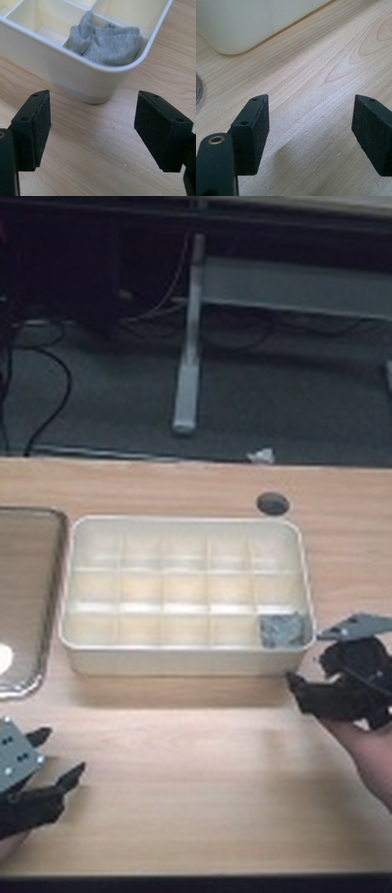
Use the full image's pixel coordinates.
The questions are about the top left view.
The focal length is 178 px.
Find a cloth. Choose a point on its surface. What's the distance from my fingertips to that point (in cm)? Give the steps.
Where the fingertips would meet: at (92, 111), depth ≈ 11.2 cm
Cloth: at (106, 40), depth ≈ 15.5 cm
Ahead = object depth − fingertip depth = 15.5 − 11.2 = 4.3 cm
Right of the fingertips ≈ 1.6 cm
Down from the fingertips ≈ -5.9 cm
Distance = √(ahead² + right² + down²) = √(4.3² + 1.6² + (-5.9)²) = 7.5 cm
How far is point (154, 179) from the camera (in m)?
0.154
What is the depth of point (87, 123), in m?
0.170
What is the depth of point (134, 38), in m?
0.151
